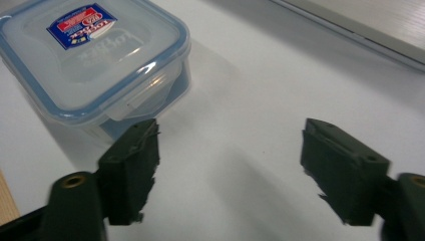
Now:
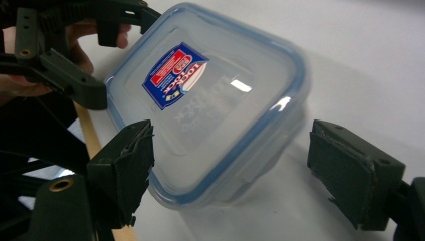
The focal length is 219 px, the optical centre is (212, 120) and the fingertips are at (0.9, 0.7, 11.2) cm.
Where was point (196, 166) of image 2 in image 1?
[91, 90]
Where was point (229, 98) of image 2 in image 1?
[128, 47]
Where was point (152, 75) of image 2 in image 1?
[59, 22]
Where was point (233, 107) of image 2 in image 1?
[130, 53]
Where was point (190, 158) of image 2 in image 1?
[87, 84]
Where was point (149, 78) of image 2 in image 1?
[56, 24]
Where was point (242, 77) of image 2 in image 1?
[141, 35]
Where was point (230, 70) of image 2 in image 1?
[132, 29]
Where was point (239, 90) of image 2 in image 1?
[137, 43]
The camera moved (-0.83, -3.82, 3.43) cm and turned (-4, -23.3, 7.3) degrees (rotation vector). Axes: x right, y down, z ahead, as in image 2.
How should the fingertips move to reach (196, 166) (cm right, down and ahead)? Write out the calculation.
Same point in image 1: (91, 90)
Lens distortion: small
Without the rotation = (91, 90) rotated by (4, 23.3, -7.3) degrees = (186, 87)
Parallax in y = 87 - 166 = -79 px
Pixels from centre = 87 - 120 = -33 px
Depth = (focal length * move down - pixels from centre * move ahead) / parallax = (219 * (-3.82) - (-33) * 3.43) / (-79) = (-836.58 - (-113.19)) / (-79) = -723.39 / (-79) = 9.2 cm
Right of the camera = (x - centre x) * depth / focal length = (196 - 212) * 9.2 / 219 = -0.7 cm
Down from the camera = (y - centre y) * depth / focal length = (166 - 120) * 9.2 / 219 = 1.9 cm
From the fingertips = (right, down, depth) - fingertips = (-0.7, 1.9, 9.2) - (0.9, 0.7, 11.2) = (-1.6, 1.2, -2.0) cm
Is that point where the fingertips would close? yes
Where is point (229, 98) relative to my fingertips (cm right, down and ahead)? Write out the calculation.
Same point in image 1: (128, 47)
Lens distortion: small
Without the rotation = (128, 47) rotated by (4, 23.3, -7.3) degrees = (211, 41)
Parallax in y = 41 - 98 = -57 px
Pixels from centre = 41 - 120 = -79 px
Depth = (focal length * move down - pixels from centre * move ahead) / parallax = (219 * (-3.82) - (-79) * 3.43) / (-57) = (-836.58 - (-270.97)) / (-57) = -565.61 / (-57) = 9.9 cm
Right of the camera = (x - centre x) * depth / focal length = (229 - 212) * 9.9 / 219 = 0.8 cm
Down from the camera = (y - centre y) * depth / focal length = (98 - 120) * 9.9 / 219 = -1.0 cm
From the fingertips = (right, down, depth) - fingertips = (0.8, -1.0, 9.9) - (0.9, 0.7, 11.2) = (-0.1, -1.7, -1.3) cm
Is that point where the fingertips would close? no
